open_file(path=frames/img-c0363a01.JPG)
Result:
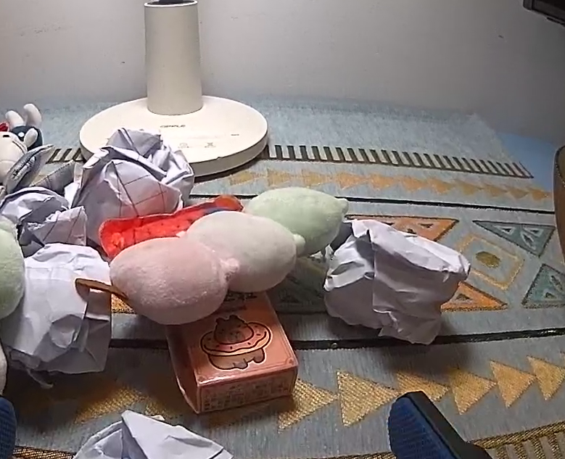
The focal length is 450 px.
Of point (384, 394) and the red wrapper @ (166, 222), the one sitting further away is the red wrapper @ (166, 222).
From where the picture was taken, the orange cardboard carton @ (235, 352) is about 16.5 centimeters away.
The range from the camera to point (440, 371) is 19.2 centimeters.
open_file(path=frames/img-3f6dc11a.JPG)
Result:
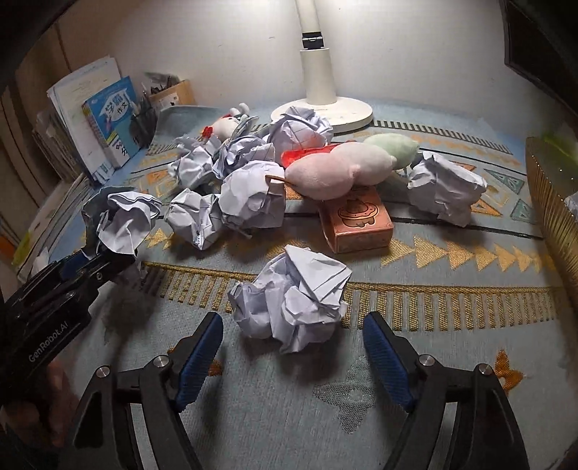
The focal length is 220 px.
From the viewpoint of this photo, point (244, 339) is 12.6 centimeters away.
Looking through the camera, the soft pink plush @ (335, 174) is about 12.6 centimeters away.
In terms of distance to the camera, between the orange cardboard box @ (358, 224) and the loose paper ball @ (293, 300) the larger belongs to the orange cardboard box.
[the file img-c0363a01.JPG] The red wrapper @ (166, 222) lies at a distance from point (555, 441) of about 22.1 centimeters.
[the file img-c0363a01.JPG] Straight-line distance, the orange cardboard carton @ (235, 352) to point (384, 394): 6.8 centimeters.
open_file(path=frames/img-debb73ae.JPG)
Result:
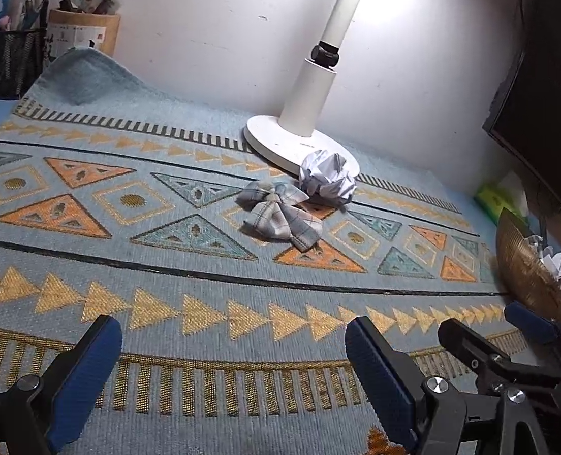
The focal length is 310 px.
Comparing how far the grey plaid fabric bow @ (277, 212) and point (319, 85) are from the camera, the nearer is the grey plaid fabric bow @ (277, 212).
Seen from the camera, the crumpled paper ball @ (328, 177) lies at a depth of 29.0 centimeters.
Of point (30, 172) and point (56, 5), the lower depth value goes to point (30, 172).
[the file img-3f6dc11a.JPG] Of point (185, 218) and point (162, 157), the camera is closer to point (185, 218).
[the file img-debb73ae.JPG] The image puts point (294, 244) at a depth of 24.7 centimeters.
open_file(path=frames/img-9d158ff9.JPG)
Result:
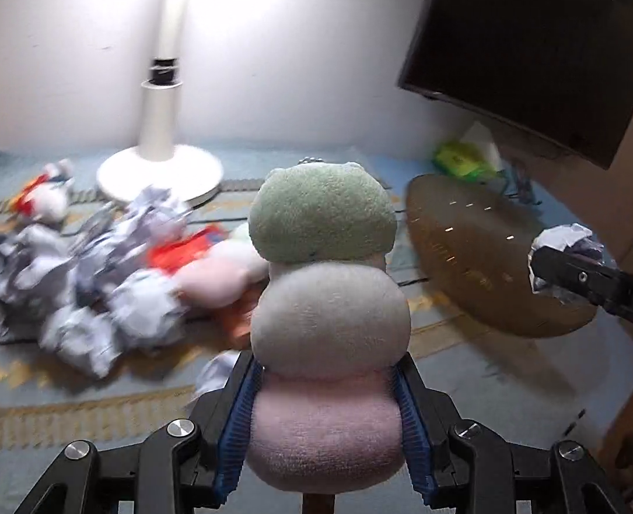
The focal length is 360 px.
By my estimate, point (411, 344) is 31.0 centimeters from the camera.
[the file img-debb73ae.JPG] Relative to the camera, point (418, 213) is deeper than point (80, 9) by 16.6 centimeters.
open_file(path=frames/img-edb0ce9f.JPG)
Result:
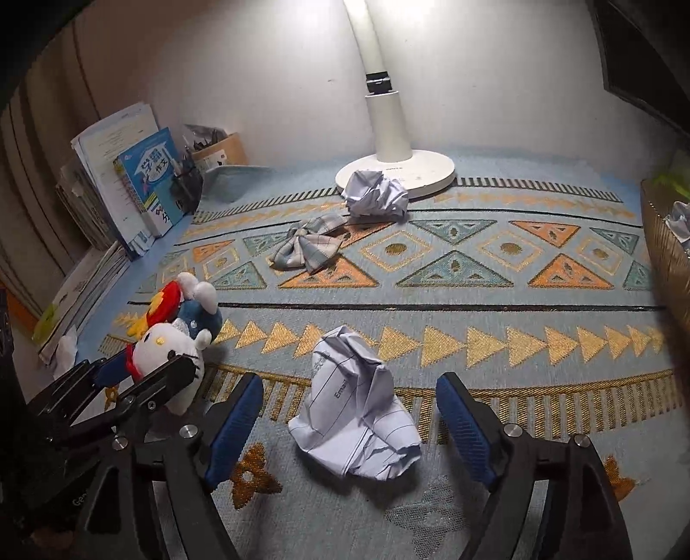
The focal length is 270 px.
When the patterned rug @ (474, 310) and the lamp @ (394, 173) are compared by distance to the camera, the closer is the patterned rug.
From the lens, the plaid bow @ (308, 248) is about 22.6 centimeters away.
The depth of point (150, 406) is 10.2 centimeters.
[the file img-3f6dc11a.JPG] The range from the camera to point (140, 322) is 14.3 centimeters.
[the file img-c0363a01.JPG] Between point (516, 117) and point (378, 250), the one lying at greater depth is point (516, 117).
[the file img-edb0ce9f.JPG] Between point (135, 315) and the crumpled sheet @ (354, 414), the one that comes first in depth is the crumpled sheet @ (354, 414).
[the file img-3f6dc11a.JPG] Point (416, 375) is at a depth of 6.2 centimeters.
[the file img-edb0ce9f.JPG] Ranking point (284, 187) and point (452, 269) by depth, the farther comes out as point (284, 187).
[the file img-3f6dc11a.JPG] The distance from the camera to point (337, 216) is 14.4 centimeters.
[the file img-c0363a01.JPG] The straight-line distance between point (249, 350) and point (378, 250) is 6.6 centimeters.
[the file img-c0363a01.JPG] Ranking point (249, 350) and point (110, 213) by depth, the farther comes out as point (110, 213).
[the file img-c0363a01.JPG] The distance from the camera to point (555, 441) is 16.0 centimeters.
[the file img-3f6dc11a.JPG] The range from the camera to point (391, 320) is 11.8 centimeters.
